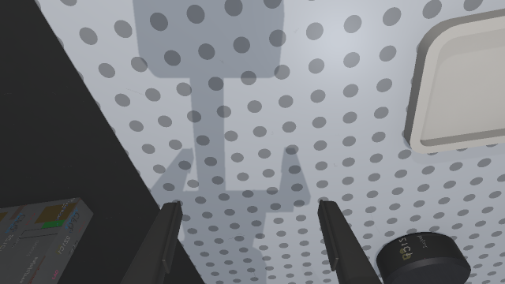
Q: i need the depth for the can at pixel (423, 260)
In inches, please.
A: 10.9 in
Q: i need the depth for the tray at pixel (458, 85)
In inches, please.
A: 7.6 in
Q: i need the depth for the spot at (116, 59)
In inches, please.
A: 7.2 in
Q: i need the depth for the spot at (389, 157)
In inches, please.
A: 9.3 in
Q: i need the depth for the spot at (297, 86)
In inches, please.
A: 7.7 in
